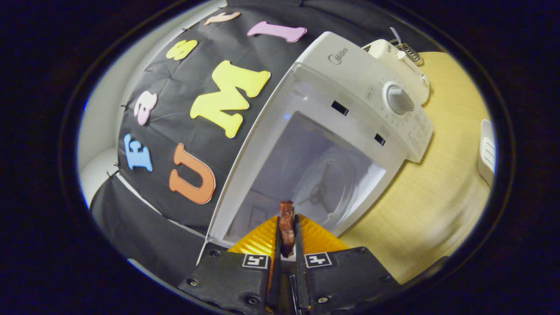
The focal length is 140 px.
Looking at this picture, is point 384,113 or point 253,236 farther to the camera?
point 384,113

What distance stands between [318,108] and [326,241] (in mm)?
141

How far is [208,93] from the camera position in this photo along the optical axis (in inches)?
21.50

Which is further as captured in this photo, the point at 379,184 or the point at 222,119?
the point at 222,119

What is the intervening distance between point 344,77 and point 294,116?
7.2 centimetres

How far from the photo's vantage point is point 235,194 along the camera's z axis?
168 millimetres

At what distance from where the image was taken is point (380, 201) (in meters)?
0.207

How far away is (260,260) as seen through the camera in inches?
2.42

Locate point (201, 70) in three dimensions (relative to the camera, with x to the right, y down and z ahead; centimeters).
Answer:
(-42.6, -54.7, 49.6)

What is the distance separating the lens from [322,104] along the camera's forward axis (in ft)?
0.437

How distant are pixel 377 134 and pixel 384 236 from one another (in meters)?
0.183

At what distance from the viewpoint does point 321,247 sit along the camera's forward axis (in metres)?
0.077

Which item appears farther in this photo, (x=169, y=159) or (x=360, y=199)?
(x=169, y=159)

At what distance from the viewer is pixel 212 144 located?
1.996ft

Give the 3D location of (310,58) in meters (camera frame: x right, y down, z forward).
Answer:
(0.027, -0.111, 0.098)

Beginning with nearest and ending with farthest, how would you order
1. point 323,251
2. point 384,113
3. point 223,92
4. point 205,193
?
point 323,251 < point 384,113 < point 223,92 < point 205,193

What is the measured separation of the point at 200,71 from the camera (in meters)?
0.499

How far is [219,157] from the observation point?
2.044 ft

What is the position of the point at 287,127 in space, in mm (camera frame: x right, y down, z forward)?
(6, -39, 139)

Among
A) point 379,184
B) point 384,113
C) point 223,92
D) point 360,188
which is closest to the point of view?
point 384,113

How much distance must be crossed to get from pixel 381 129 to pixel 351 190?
0.146 meters

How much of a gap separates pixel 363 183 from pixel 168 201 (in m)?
1.037

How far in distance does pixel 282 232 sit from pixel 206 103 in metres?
0.704
